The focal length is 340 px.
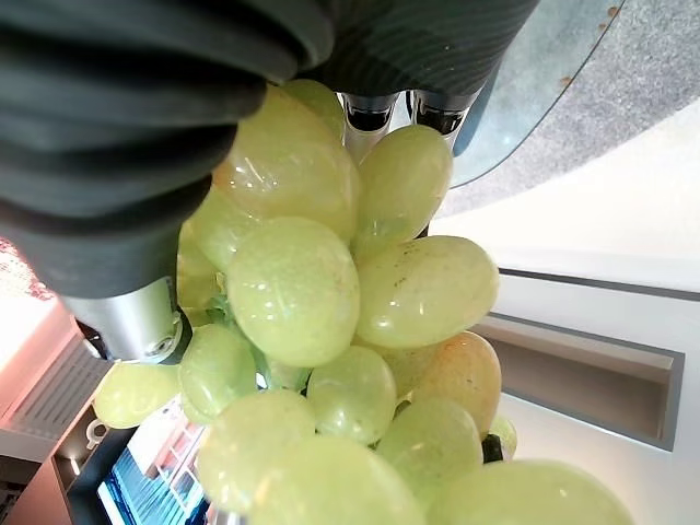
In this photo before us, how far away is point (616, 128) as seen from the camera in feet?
2.762

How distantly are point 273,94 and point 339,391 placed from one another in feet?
0.187

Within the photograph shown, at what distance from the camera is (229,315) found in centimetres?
8.2

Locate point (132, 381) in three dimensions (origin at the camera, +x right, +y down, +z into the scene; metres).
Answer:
(-0.049, 0.025, 0.085)

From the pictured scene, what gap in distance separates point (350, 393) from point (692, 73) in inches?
40.68

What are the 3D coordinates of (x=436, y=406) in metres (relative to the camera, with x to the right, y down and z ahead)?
(0.022, 0.027, 0.073)

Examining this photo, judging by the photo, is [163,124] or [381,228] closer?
[163,124]

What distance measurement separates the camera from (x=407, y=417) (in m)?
0.073

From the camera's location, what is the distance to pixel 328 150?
0.214ft

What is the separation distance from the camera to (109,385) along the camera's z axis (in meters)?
0.090

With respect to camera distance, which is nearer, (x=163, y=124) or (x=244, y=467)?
(x=163, y=124)

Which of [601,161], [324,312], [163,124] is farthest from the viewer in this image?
[601,161]

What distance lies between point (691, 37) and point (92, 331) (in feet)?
3.354

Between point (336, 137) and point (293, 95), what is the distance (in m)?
0.011

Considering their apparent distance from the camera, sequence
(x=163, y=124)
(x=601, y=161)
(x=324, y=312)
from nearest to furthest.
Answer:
(x=163, y=124) → (x=324, y=312) → (x=601, y=161)

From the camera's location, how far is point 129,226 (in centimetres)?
4.7

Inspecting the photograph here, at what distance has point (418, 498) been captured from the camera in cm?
6.3

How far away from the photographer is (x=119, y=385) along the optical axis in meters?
0.086

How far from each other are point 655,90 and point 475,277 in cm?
102.0

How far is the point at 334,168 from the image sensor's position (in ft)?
0.216

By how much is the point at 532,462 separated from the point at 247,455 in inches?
1.96

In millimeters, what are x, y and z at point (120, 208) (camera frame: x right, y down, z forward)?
(-27, -9, 45)

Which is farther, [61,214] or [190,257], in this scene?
[190,257]
